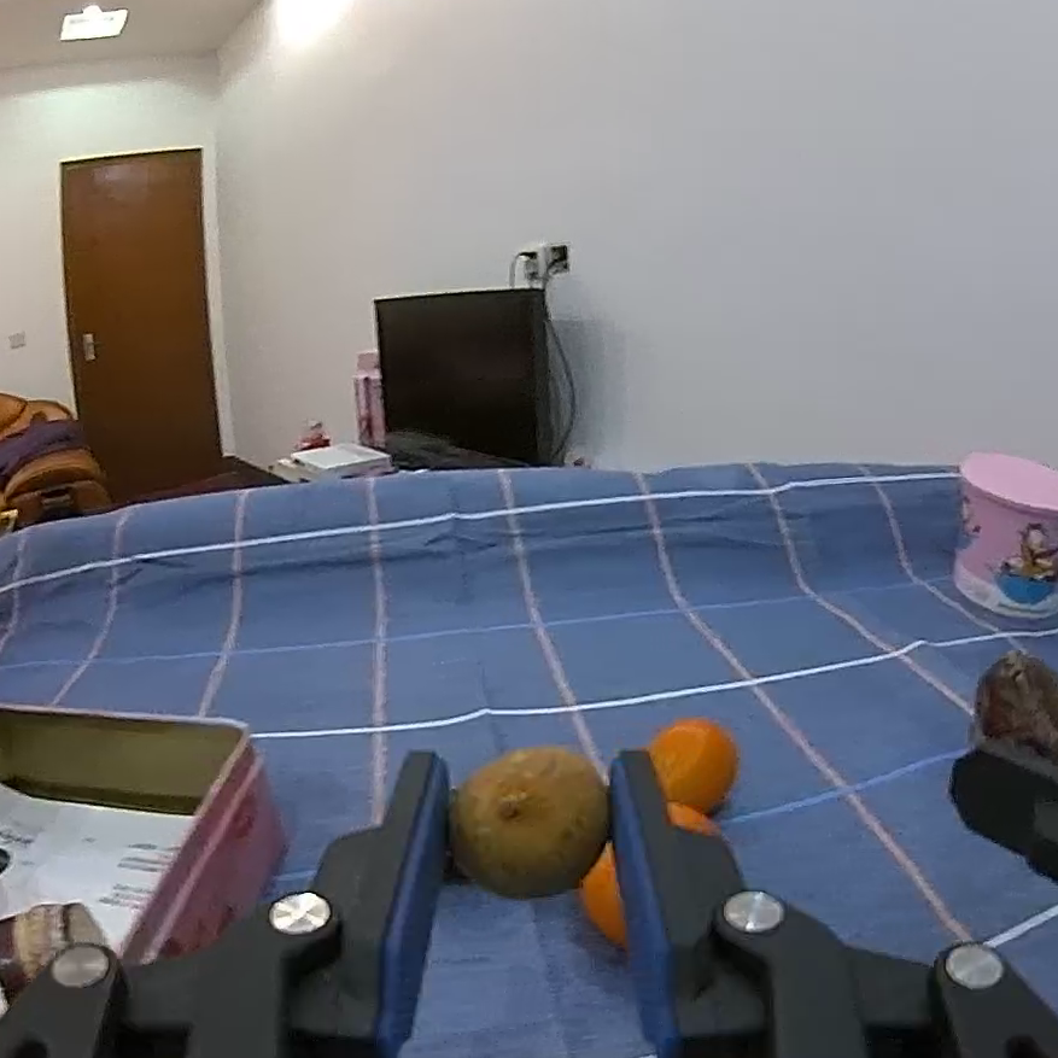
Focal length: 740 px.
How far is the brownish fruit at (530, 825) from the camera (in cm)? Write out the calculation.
Physical size ≈ 2.4 cm
Edge pixels: (530, 748), (530, 898)
Apparent size = 898 - 748 = 150 px
Distance = focal length * physical size / apparent size = 740 * 2.4 / 150 = 11.8 cm
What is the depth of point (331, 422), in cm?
298.0
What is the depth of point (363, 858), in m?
0.091
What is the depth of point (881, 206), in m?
1.012
